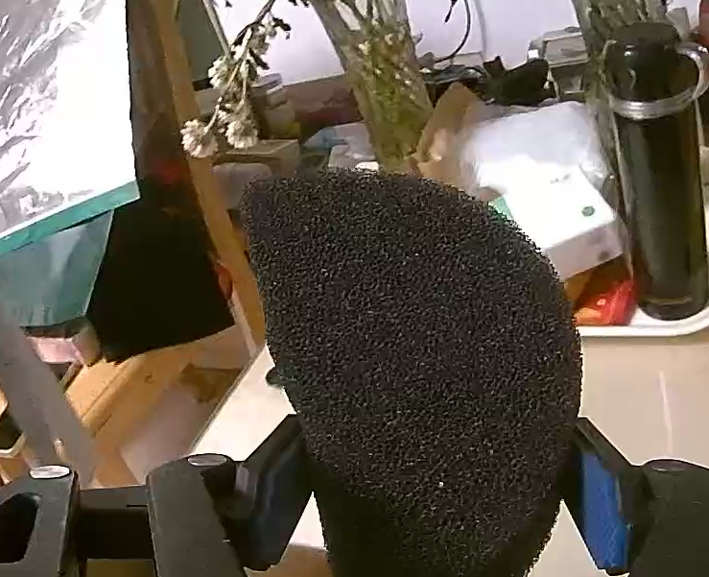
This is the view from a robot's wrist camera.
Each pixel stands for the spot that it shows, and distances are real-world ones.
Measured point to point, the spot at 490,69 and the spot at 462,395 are 0.951 m apart.
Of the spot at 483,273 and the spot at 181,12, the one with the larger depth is the spot at 181,12.
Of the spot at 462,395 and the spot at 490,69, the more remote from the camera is the spot at 490,69.
